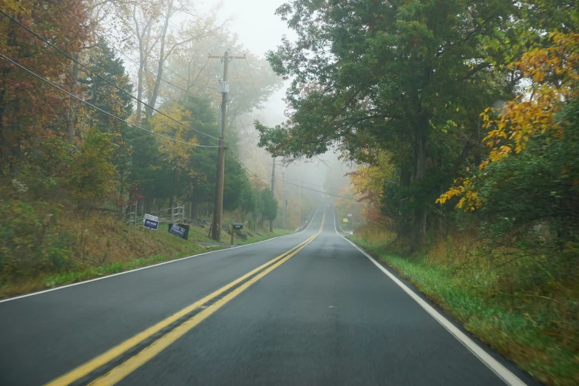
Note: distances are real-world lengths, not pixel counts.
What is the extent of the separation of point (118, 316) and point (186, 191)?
3512 cm

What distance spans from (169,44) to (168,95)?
29.9 ft

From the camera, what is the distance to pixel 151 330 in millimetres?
5562

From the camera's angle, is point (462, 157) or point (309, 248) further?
point (309, 248)

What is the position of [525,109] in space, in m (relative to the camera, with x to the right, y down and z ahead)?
(3.63, -1.28, 7.53)

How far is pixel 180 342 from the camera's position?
16.7 ft

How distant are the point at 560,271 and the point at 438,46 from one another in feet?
29.9

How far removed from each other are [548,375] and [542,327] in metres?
1.70

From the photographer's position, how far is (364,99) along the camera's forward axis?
20.4m

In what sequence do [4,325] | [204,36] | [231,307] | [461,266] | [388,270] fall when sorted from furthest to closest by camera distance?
[204,36] → [388,270] → [461,266] → [231,307] → [4,325]

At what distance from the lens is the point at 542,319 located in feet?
19.5

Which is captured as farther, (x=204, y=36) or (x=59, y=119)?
(x=204, y=36)

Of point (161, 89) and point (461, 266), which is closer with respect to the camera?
point (461, 266)

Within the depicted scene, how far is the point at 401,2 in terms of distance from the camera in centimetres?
1496

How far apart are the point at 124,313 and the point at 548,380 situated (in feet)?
16.2

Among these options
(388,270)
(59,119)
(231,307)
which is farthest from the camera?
(59,119)

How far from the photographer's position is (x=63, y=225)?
14633mm

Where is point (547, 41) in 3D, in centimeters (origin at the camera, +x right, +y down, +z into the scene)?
(701, -411, 1329)

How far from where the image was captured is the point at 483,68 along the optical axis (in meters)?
16.5

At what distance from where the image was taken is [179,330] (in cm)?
559

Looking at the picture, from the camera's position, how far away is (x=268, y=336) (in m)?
5.44

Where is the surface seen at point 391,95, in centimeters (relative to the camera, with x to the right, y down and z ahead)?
(331, -318, 1586)

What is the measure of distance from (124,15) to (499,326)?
24587 millimetres
